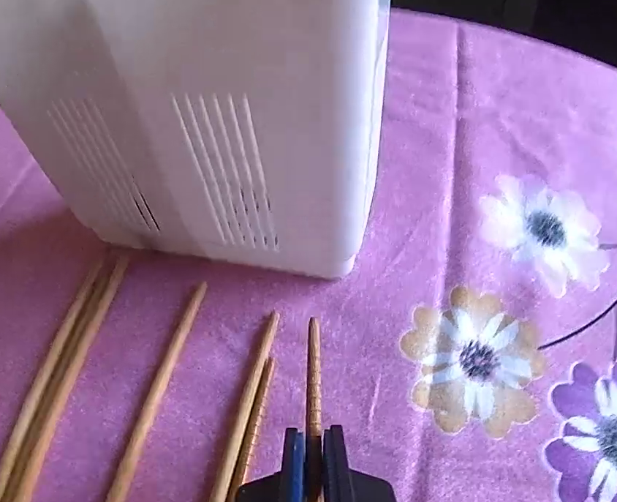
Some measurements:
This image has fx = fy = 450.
Let me know how far beyond point (238, 9) point (570, 198) sits along the viewing direction. Measure in inches.
4.9
Let me know how far beyond point (271, 134) point (154, 186) sits along the viewing direction. Measure in inches.
1.4
Please report the distance between the lens and point (476, 419). Measure in inches.
6.1
How far apart, point to point, are point (476, 419) and point (570, 198)? Measure in inches.
5.5
Find the depth of point (417, 404). Measure in inches.
6.3
Estimate depth: point (400, 421). Measure in inches.
6.2
